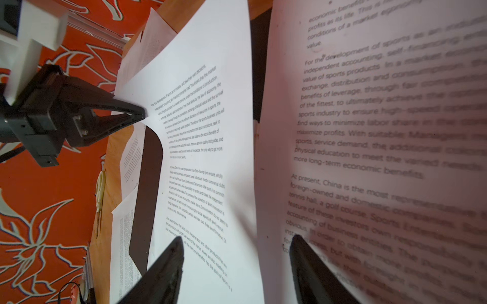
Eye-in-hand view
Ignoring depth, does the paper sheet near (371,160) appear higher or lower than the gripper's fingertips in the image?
The paper sheet near (371,160) is higher in the image.
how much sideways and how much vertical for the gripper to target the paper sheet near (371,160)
Move 0.069 metres to the right and 0.043 metres up.
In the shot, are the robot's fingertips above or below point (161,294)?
In the shot, the robot's fingertips are above point (161,294).
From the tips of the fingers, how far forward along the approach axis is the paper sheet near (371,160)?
About 0.012 metres along the axis.
